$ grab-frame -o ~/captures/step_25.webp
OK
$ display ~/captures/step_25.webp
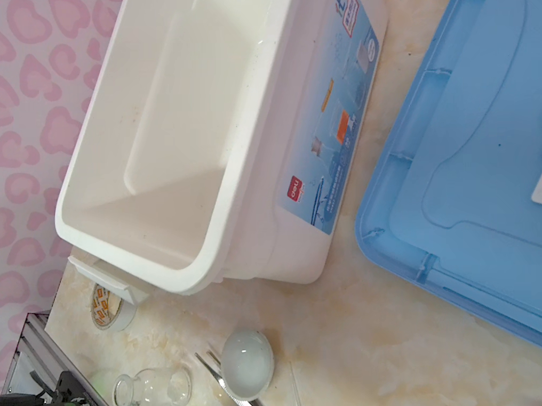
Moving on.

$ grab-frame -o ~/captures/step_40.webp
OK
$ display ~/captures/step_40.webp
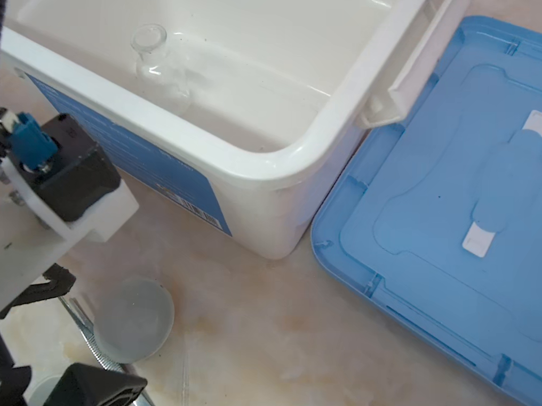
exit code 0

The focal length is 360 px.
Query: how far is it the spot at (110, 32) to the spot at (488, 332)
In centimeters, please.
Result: 44.4
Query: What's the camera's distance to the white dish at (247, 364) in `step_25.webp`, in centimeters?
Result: 35.3
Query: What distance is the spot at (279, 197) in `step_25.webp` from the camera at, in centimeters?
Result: 25.7
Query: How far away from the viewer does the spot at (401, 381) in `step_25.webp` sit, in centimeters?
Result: 28.0
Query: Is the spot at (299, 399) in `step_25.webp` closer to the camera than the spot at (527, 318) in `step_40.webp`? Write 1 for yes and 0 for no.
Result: 0
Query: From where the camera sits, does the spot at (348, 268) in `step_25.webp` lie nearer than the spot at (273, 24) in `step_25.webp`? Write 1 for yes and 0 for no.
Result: 0
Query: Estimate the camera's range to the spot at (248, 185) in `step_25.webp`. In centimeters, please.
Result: 22.4
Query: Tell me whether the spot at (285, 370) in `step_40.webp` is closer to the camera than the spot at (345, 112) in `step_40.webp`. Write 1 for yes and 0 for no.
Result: 0
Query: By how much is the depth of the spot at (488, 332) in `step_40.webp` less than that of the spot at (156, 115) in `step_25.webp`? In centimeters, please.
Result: 12.8
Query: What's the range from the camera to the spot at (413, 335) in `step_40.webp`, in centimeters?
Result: 28.2
